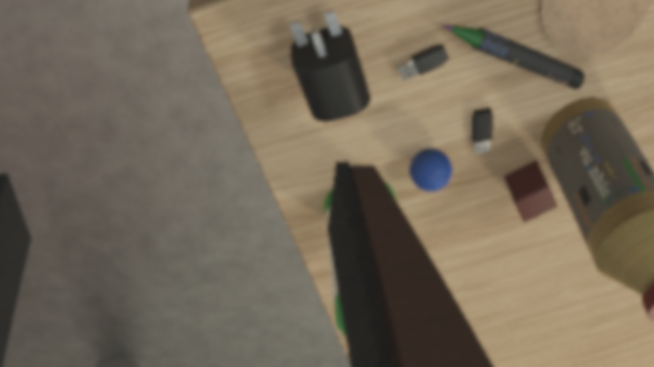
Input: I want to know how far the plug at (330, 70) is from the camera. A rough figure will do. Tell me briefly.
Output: I'd say 35 centimeters.
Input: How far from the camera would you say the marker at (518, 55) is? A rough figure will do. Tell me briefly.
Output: Around 39 centimeters.
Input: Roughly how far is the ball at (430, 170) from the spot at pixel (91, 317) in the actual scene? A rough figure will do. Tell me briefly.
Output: About 192 centimeters.
